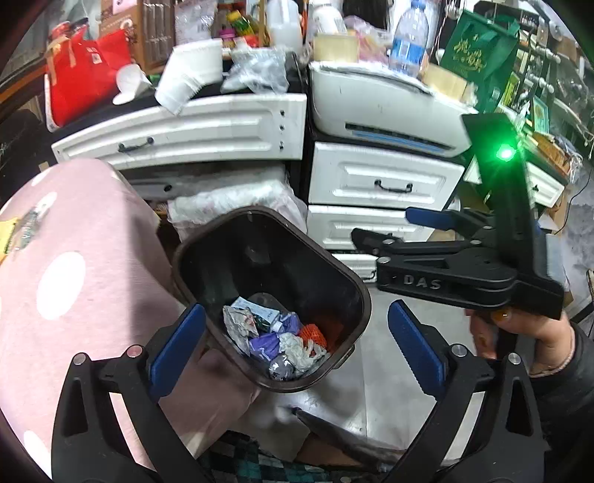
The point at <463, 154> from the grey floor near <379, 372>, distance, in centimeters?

78.0 cm.

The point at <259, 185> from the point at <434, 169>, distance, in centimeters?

45.1 cm.

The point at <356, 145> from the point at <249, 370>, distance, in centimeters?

47.3 cm.

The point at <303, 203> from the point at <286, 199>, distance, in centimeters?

5.0 cm.

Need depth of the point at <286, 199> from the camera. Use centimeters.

54.7 cm.

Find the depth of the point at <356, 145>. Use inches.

18.4 in.

